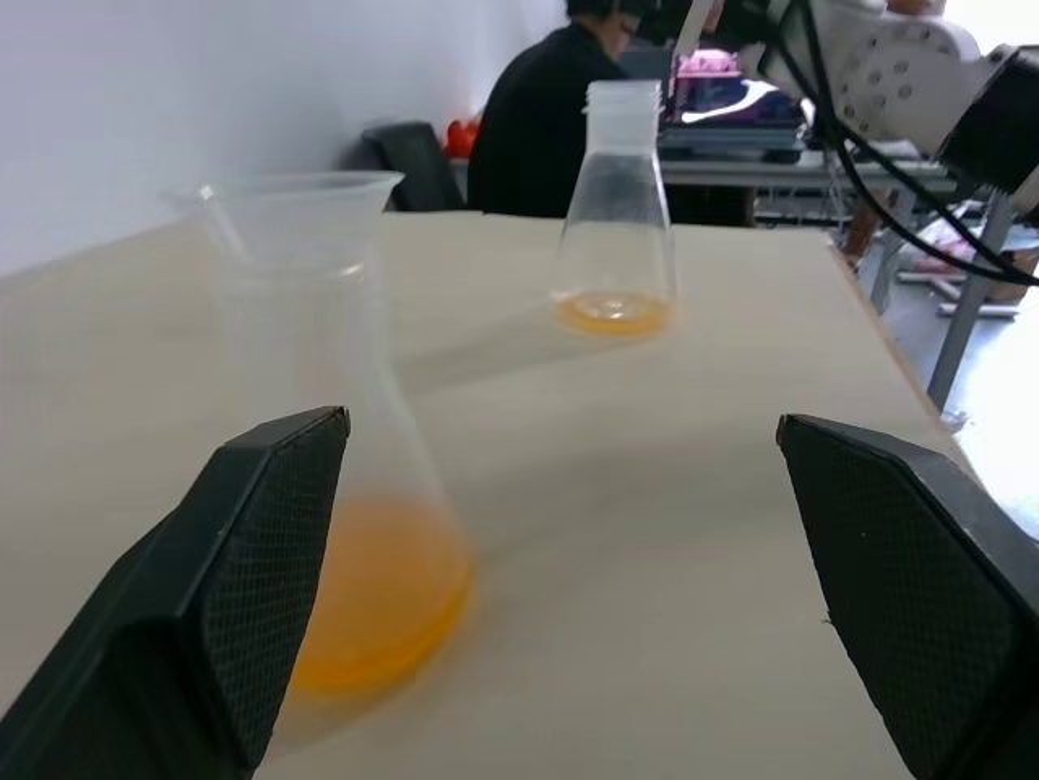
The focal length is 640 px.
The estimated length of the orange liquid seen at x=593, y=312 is 8 cm.
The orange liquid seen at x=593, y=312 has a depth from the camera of 45 cm.
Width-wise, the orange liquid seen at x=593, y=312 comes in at 3 cm.
